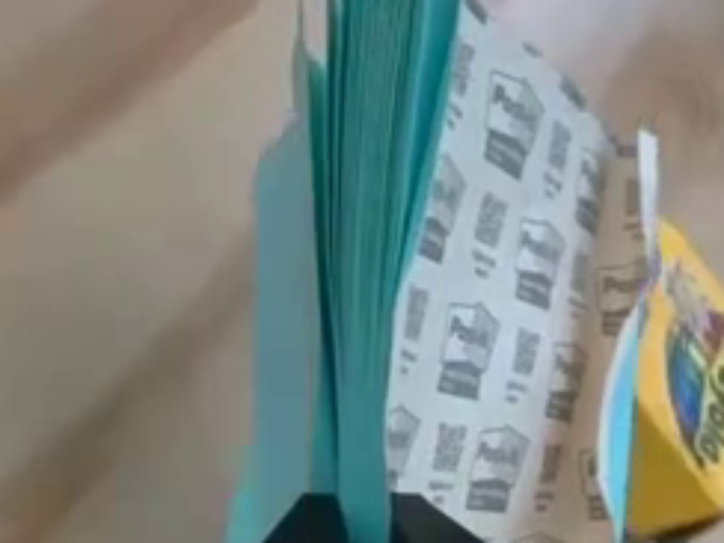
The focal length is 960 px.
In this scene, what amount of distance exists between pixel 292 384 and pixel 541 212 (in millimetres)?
45

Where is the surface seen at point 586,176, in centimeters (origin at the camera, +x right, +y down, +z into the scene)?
(3.1, -1.3, 13.9)

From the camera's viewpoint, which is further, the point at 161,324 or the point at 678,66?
the point at 678,66

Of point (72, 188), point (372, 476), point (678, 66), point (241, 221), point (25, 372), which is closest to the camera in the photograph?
point (372, 476)

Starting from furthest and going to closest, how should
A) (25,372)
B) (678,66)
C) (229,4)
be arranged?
(678,66), (229,4), (25,372)

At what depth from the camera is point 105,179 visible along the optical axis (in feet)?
0.628

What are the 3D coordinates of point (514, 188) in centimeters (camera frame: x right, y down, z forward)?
(1.9, -1.0, 12.6)

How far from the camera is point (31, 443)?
158 mm

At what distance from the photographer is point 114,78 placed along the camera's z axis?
20.4cm

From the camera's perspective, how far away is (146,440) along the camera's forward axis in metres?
0.173

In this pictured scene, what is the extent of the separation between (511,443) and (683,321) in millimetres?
149

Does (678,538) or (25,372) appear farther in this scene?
(678,538)

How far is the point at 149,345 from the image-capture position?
0.597ft

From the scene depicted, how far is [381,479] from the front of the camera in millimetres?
99

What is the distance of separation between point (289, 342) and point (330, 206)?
0.016m

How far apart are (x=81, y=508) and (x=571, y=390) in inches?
3.31

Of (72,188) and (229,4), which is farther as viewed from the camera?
(229,4)

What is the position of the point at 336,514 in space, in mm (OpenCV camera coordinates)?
(-3, 25, 97)

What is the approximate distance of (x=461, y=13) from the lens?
0.384ft

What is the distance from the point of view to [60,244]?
17.8 centimetres

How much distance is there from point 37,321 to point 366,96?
90 mm

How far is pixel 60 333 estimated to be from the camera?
0.559 ft
